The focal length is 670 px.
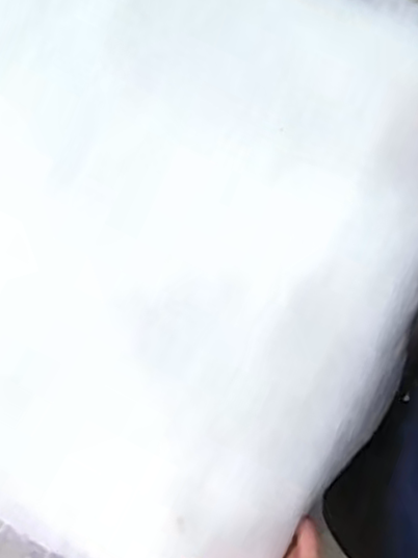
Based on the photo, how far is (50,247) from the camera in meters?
0.546

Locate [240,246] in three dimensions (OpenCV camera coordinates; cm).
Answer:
(2.6, -2.8, 55.6)

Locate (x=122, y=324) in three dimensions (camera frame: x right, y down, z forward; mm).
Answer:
(-69, 35, 548)

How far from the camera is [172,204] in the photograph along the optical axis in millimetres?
554

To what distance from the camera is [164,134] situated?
1.814ft

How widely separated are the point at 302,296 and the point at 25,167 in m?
0.250

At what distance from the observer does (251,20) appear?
0.568 m

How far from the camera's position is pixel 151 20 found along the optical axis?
556 mm

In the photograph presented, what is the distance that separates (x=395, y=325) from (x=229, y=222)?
0.518ft

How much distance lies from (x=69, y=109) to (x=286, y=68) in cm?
19.1

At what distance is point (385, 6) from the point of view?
57.0cm

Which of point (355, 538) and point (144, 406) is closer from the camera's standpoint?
point (144, 406)

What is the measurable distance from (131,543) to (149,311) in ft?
0.564

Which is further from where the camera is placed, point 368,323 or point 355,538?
point 355,538

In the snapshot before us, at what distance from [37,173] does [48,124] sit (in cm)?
4.1

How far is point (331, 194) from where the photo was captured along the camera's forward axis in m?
0.553

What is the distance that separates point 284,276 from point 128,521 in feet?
0.727

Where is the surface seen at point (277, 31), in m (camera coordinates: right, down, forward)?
(0.060, -0.218, 0.570)

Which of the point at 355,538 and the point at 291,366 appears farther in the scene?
the point at 355,538

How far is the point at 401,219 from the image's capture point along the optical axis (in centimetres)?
54.8

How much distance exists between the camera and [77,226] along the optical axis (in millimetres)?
549
